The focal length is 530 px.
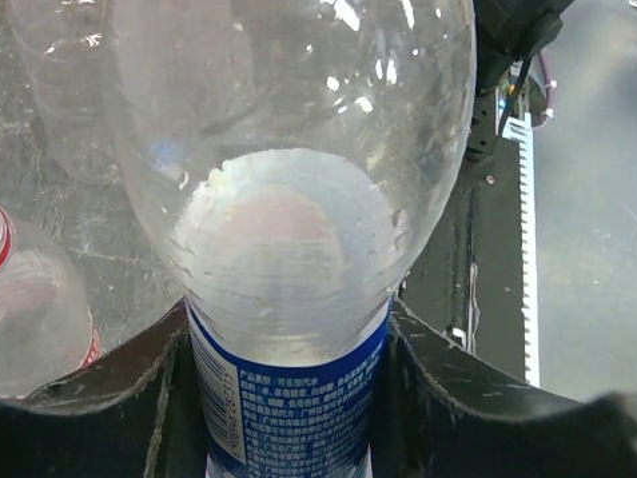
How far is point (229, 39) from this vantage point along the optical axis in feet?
0.278

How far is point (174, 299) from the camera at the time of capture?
38.3cm

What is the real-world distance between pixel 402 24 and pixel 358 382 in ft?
0.218

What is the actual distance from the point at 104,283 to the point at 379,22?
0.337 meters

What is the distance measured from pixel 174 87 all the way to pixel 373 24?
0.116 feet

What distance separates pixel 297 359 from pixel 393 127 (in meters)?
0.044

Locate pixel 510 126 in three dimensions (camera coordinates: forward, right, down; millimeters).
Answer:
(557, 203, -119)

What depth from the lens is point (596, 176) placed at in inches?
22.09

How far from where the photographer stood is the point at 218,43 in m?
0.085

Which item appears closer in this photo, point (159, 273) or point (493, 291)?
point (159, 273)

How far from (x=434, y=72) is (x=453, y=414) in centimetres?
5.9

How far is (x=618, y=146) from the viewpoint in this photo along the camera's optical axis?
1.944ft

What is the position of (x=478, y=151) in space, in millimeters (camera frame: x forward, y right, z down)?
(514, 156, -86)

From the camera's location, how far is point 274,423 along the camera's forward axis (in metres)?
0.100

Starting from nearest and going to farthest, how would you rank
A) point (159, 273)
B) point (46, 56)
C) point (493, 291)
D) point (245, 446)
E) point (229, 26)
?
point (229, 26) < point (245, 446) < point (46, 56) < point (159, 273) < point (493, 291)

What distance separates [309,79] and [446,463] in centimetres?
6.2

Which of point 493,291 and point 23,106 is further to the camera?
point 493,291

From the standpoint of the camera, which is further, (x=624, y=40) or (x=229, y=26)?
(x=624, y=40)

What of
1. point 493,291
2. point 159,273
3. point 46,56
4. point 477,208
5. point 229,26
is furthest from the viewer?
point 477,208

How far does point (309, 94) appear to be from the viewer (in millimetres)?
87

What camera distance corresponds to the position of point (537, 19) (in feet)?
1.506

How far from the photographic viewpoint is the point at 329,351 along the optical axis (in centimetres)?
9.4

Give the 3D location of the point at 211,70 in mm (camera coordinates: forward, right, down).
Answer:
(86, -18, -28)
